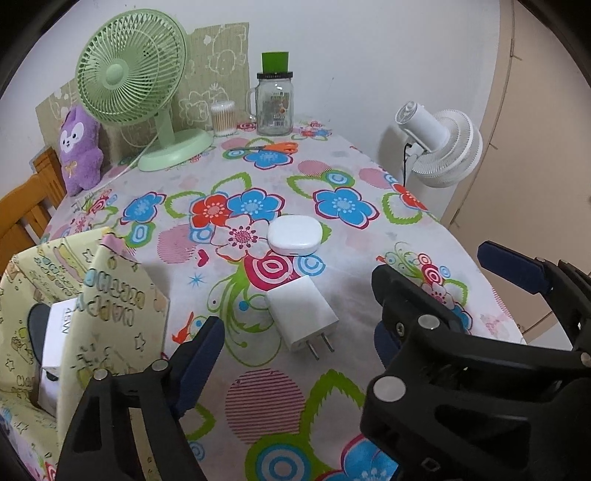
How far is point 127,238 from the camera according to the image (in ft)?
0.766

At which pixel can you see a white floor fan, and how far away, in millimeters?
(443,148), 506 millimeters

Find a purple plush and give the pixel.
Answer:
(79, 148)

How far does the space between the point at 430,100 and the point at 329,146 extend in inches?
23.61

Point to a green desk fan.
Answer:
(133, 77)

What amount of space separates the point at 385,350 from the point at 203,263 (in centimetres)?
18.7

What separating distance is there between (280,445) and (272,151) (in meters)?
0.408

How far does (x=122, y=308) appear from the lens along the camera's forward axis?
108mm

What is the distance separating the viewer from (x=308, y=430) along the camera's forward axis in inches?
4.88

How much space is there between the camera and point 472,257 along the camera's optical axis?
100.0 cm

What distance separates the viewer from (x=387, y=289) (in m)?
0.093

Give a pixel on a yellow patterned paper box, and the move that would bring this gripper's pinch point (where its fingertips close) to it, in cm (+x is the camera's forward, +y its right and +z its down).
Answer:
(122,299), offset (-2.0, -11.0, -0.9)

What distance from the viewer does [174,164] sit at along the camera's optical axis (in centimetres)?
35.4

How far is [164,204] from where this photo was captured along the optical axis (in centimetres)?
27.6

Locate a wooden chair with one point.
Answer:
(26,196)

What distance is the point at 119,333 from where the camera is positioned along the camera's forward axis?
101 mm

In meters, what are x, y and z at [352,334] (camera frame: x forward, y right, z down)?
(0.172, 0.044, 0.061)

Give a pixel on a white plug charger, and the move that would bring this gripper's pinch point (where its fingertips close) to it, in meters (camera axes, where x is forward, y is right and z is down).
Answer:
(301, 319), offset (0.024, 0.003, 0.008)

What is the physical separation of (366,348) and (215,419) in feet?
0.418

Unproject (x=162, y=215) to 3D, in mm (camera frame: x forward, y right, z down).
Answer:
(262, -181, -58)

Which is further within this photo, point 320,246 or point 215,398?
point 320,246

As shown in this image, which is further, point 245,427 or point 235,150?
point 235,150

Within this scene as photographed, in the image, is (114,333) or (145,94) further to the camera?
(145,94)
